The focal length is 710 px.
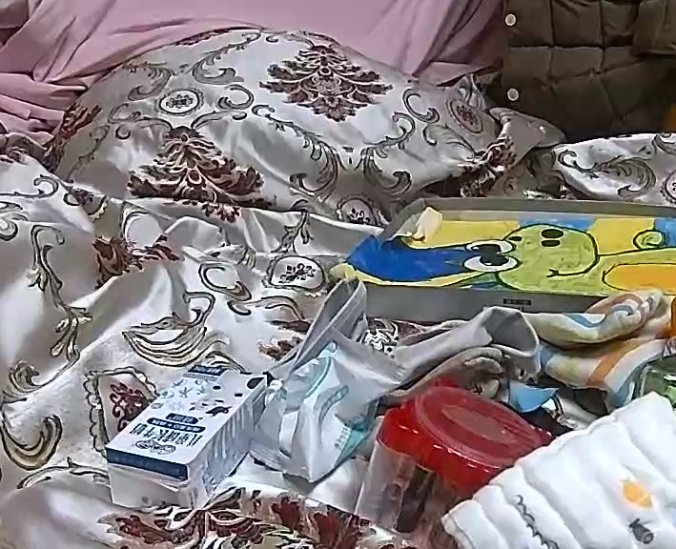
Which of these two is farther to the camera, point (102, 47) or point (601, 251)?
point (102, 47)

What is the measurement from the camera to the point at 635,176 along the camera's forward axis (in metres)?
0.94

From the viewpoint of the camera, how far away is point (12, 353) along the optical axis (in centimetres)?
45.7

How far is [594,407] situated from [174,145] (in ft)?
1.96

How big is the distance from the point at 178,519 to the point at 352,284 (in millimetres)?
222

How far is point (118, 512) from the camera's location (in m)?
0.34

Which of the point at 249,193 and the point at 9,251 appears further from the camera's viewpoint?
the point at 249,193

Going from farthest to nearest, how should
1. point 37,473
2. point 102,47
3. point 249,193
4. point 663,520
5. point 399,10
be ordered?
point 399,10 → point 102,47 → point 249,193 → point 37,473 → point 663,520

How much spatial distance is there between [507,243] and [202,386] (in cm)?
46.2

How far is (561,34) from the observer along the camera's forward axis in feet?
3.69

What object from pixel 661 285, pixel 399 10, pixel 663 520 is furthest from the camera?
pixel 399 10

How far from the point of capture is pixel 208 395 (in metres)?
0.44

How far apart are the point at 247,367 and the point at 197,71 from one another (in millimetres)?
642

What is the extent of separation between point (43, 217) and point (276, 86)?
42.5cm

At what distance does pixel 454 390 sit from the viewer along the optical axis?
385 mm

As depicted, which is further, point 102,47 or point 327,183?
point 102,47

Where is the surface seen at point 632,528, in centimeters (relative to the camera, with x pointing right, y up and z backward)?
(12.5, -10.4, -27.0)

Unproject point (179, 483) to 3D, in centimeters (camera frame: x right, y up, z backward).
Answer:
(-8.4, -10.6, -35.7)

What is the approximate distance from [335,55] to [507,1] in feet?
1.18

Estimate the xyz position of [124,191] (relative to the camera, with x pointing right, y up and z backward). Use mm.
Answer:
(-256, 108, -837)

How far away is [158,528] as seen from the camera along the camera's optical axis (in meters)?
0.33

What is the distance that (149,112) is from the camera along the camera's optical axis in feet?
3.07

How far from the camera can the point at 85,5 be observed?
1.12m
